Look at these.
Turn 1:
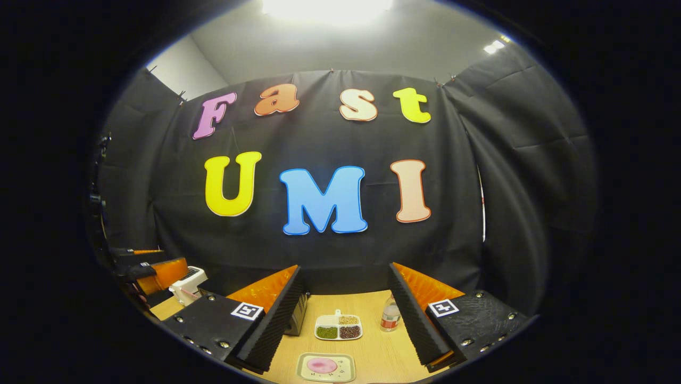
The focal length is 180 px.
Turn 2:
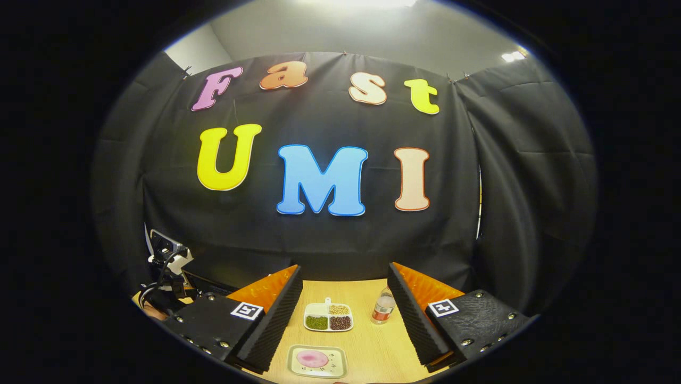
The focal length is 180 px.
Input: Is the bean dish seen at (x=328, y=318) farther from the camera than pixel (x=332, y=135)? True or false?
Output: false
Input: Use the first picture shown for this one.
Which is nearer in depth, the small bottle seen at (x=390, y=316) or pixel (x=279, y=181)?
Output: the small bottle seen at (x=390, y=316)
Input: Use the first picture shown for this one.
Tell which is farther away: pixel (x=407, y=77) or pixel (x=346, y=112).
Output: pixel (x=407, y=77)
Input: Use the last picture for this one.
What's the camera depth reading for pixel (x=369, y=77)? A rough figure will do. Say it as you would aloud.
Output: seventy-four centimetres
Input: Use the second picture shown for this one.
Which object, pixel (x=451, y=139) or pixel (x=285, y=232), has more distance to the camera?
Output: pixel (x=451, y=139)
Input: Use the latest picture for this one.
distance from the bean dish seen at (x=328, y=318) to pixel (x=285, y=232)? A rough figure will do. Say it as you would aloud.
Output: forty-two centimetres
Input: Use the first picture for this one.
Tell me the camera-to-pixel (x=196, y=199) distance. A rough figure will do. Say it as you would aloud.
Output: sixty-three centimetres
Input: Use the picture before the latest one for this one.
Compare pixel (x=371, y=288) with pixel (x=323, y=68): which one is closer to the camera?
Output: pixel (x=371, y=288)
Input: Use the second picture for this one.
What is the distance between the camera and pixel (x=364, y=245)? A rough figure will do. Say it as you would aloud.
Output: seventy-two centimetres
